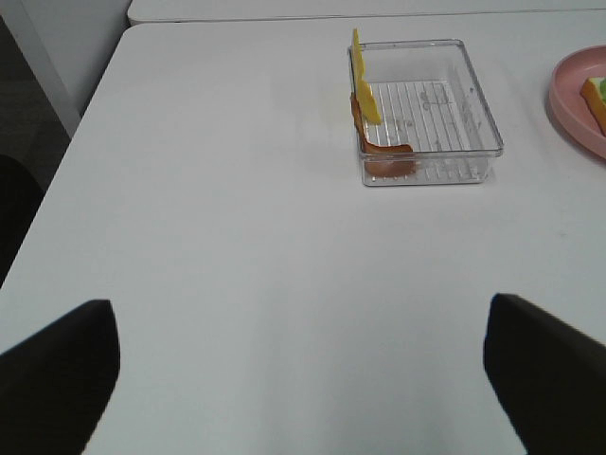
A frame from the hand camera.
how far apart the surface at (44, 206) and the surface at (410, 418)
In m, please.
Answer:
0.388 m.
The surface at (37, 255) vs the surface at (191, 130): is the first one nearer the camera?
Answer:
Yes.
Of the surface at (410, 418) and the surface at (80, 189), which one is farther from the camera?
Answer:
The surface at (80, 189).
